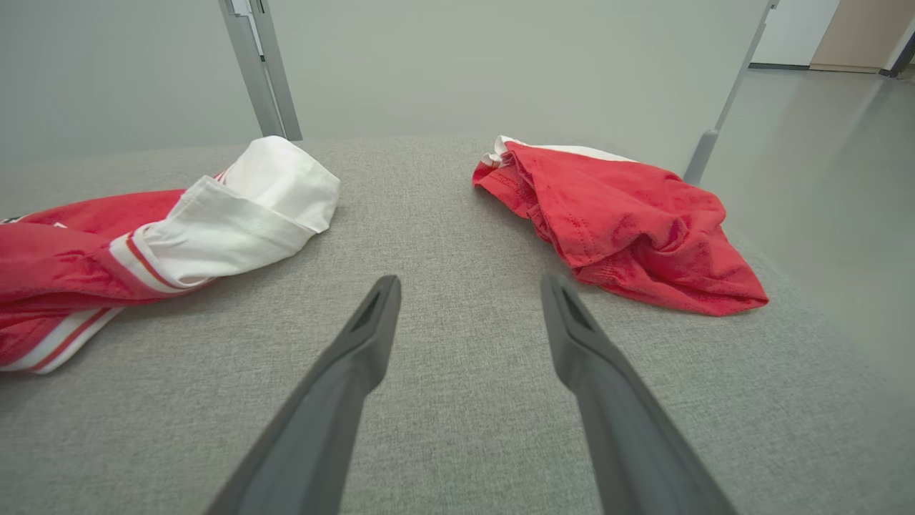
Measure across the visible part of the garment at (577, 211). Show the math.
True size ≈ 19.8 cm
Endpoints: (472, 179), (748, 265)
Apparent size = √((748 − 472)² + (265 − 179)²) = 289 px
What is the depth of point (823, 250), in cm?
127.8
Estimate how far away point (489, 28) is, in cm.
64.6
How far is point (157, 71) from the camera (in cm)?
60.2
